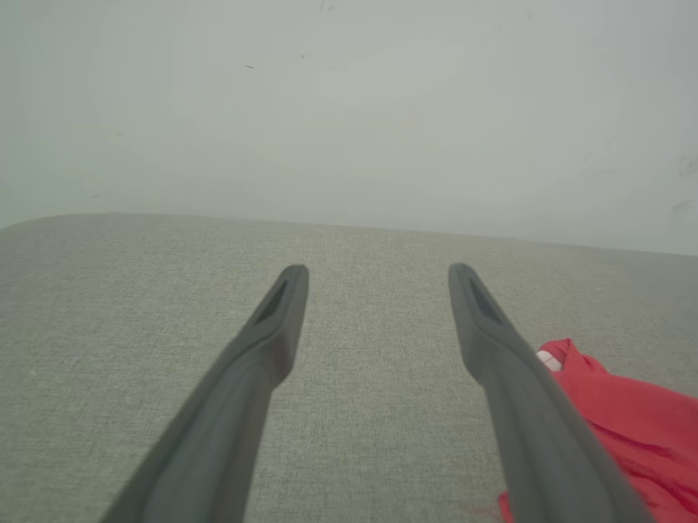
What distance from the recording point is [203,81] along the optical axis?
0.543 meters

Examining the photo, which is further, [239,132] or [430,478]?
[239,132]

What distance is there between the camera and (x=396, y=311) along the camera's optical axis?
30.7 centimetres

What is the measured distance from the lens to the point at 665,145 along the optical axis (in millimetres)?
588

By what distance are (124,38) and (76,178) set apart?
0.249 m

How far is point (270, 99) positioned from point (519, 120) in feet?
1.335

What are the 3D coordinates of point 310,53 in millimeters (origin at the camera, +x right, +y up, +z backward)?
(-57, 305, -519)

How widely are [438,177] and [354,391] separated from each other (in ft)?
1.564

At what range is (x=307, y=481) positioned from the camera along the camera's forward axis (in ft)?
0.633

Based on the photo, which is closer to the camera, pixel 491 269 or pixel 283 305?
pixel 283 305

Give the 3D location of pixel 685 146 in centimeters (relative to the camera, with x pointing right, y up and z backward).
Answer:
(63.7, 21.9, -58.7)

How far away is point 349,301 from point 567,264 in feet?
0.930

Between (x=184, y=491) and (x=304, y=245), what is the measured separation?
35.4cm

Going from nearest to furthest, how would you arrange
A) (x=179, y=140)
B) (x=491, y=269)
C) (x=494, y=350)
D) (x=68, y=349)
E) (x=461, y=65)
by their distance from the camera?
1. (x=494, y=350)
2. (x=68, y=349)
3. (x=491, y=269)
4. (x=461, y=65)
5. (x=179, y=140)

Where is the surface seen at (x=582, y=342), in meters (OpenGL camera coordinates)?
(0.199, -0.070, -0.286)

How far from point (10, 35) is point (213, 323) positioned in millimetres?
568

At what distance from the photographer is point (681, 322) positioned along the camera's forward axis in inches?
12.48

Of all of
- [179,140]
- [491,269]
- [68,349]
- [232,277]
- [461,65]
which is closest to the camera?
[68,349]

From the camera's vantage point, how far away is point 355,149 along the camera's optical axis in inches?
23.45

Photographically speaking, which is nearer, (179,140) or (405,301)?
(405,301)

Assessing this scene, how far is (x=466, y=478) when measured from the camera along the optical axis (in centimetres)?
19.6

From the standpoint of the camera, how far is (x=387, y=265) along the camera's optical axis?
0.375 meters

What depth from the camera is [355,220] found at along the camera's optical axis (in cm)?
66.7
